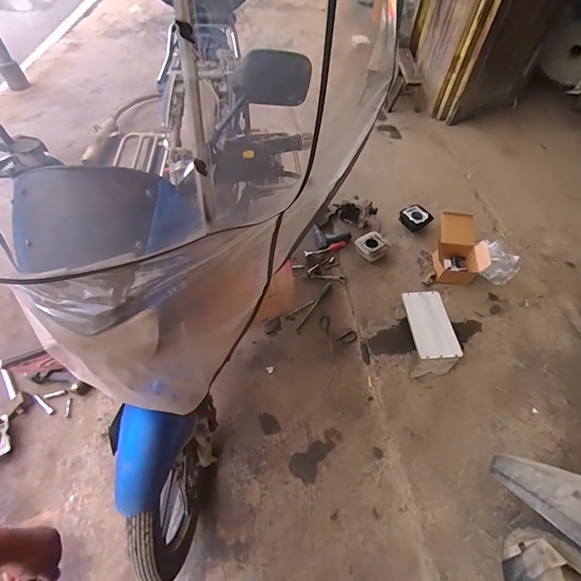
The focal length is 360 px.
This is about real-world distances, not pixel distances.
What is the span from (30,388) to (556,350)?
2.254 metres

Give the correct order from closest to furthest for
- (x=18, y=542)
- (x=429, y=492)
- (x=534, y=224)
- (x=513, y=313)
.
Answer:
(x=18, y=542) < (x=429, y=492) < (x=513, y=313) < (x=534, y=224)

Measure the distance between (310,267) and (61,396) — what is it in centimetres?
127.2

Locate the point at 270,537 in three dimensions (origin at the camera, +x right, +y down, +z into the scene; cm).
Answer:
(-6.9, 84.3, 125.0)

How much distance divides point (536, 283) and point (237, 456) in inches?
64.77

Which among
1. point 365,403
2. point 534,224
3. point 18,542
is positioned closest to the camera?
point 18,542

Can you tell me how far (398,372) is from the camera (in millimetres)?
1568

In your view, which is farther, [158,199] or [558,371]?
[558,371]

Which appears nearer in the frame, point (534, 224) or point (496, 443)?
point (496, 443)

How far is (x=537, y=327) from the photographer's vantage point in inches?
66.95

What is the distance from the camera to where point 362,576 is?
1.194m

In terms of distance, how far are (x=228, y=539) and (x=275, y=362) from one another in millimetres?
658

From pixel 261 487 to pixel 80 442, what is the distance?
70.4cm

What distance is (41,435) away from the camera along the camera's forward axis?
1.416 metres

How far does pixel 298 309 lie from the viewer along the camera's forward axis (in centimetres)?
177.9

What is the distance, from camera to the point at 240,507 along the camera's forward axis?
1294mm

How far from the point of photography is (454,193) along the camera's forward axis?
7.413ft

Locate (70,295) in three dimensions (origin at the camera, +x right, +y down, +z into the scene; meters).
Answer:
(-0.345, 0.007, 0.567)

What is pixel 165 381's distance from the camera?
0.763 meters

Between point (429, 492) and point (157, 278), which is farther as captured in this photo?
point (429, 492)

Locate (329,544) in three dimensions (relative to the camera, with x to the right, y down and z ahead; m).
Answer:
(0.133, 0.864, 1.248)

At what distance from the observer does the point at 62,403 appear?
1493 mm

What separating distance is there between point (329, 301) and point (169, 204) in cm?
126.4
